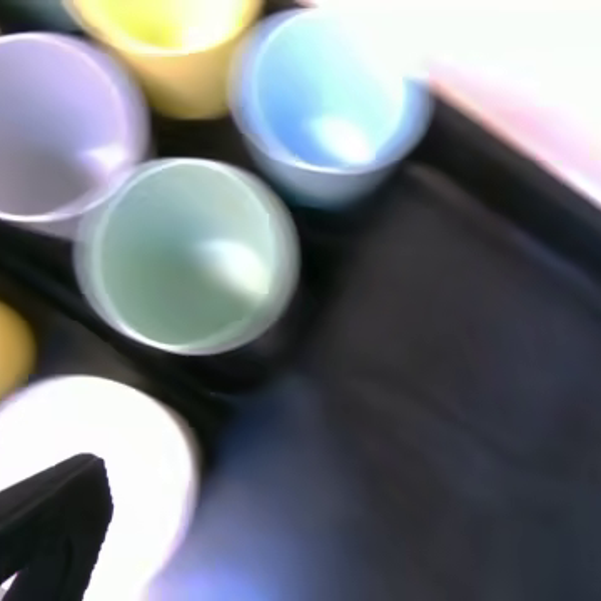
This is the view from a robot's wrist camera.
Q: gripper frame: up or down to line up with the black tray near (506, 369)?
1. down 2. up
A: 1
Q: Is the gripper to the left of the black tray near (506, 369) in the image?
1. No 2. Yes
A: 2
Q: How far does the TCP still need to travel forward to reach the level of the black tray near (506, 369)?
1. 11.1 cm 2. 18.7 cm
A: 2
